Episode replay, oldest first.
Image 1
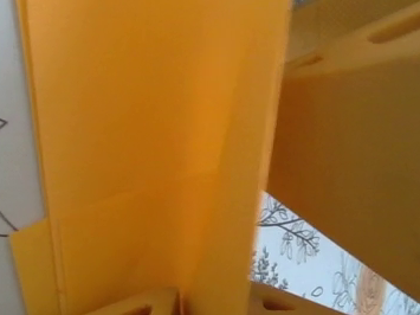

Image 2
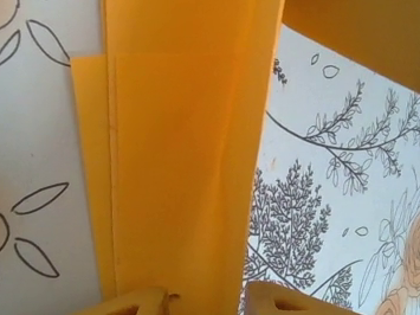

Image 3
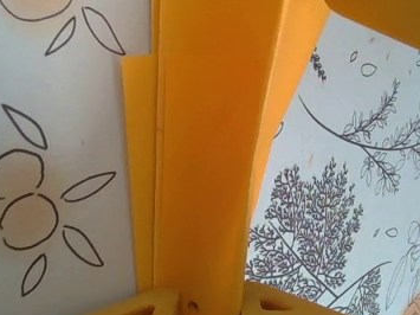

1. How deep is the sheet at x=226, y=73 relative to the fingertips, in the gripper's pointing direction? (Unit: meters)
0.006 m
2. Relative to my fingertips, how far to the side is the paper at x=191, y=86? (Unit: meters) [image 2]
left 0.003 m
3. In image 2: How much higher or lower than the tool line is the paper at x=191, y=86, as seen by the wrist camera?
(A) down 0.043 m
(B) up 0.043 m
B
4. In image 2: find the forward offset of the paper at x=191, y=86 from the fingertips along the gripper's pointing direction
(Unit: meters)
0.011 m
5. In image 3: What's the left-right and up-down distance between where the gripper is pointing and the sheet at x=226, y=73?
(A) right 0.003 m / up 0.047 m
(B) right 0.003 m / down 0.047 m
A
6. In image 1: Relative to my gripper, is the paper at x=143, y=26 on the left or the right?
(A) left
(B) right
A
